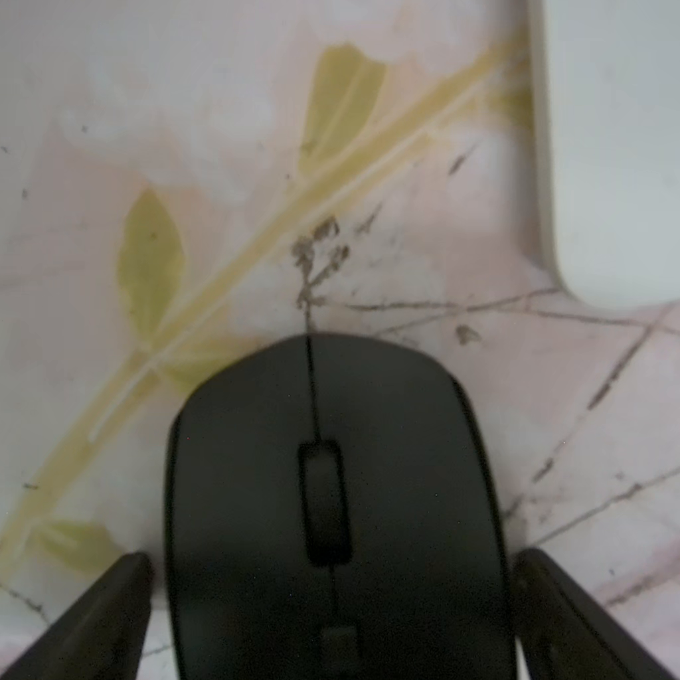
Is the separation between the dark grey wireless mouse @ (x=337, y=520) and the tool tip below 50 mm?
Yes.

